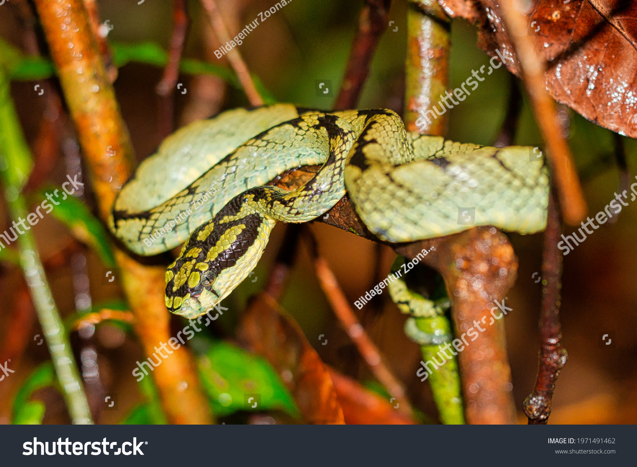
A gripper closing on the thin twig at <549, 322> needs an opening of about 0.8 cm.
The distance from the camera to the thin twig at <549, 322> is 21.6 cm.
